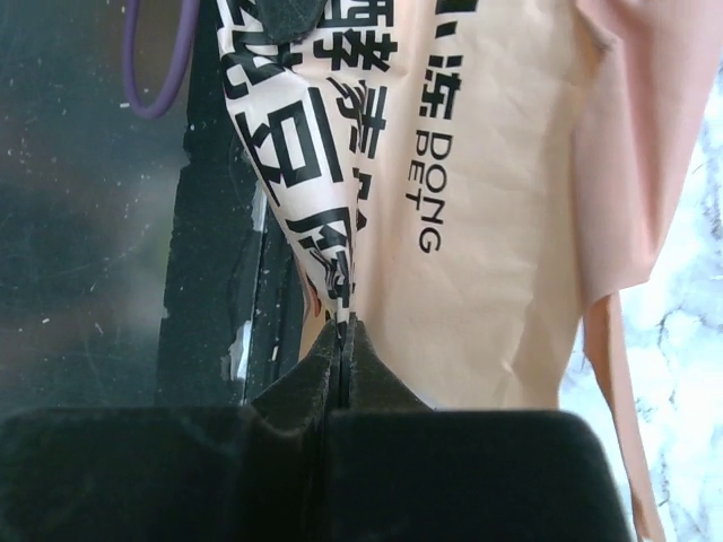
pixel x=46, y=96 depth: 30.8 centimetres
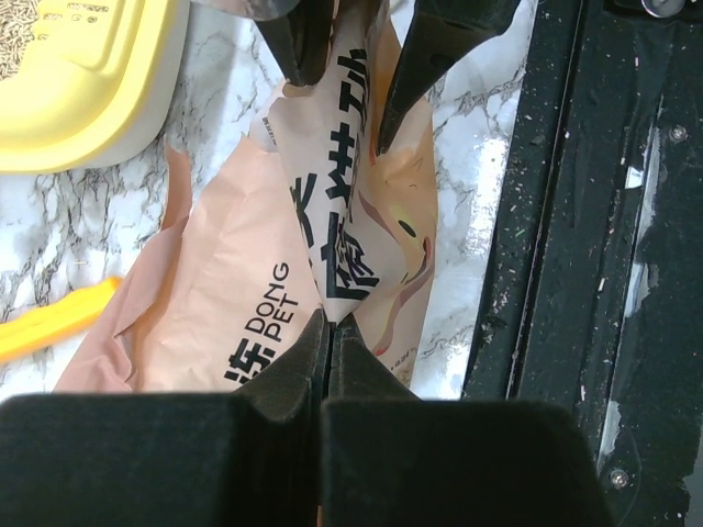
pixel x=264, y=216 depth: 17.2 centimetres
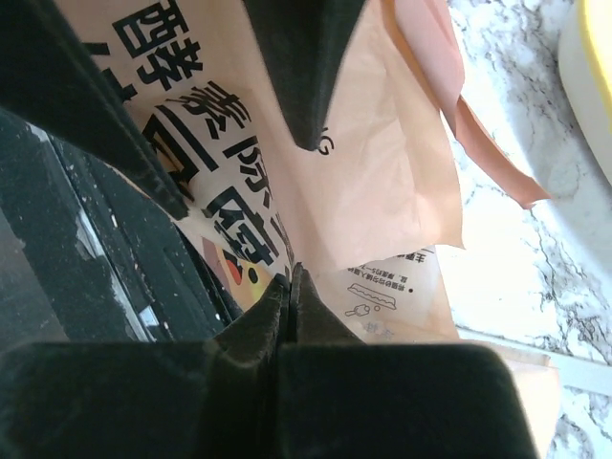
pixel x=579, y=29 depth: 17.7 centimetres
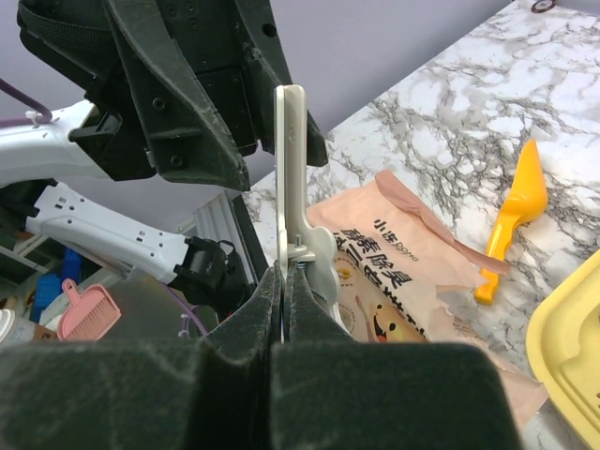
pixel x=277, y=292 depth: 11.4 centimetres
